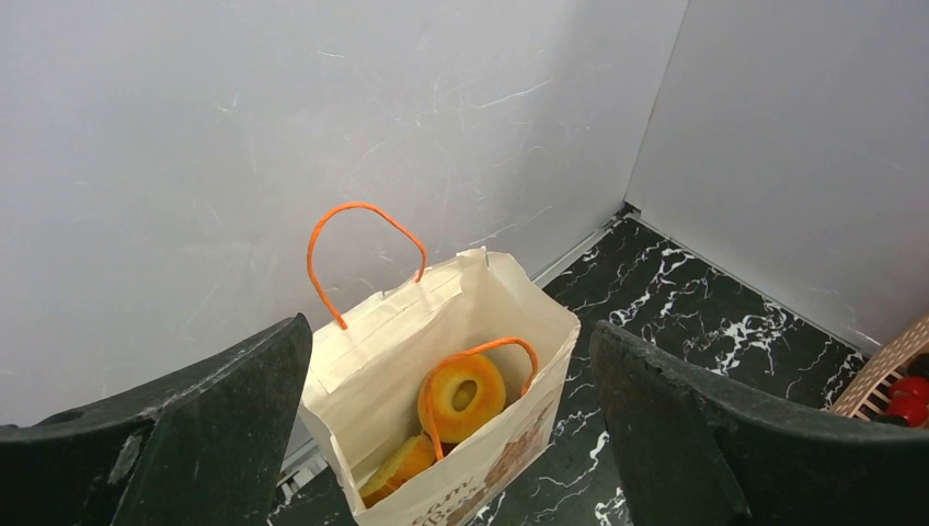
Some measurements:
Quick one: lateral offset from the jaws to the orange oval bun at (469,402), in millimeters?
15 millimeters to the right
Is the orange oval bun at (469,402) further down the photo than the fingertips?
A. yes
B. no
A
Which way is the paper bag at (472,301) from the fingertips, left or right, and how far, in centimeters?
1.7 centimeters to the right
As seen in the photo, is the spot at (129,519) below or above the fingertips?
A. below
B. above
A
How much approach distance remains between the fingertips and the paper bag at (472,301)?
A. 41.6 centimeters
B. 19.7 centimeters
B
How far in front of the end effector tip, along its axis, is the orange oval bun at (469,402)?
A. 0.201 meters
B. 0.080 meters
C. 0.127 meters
C
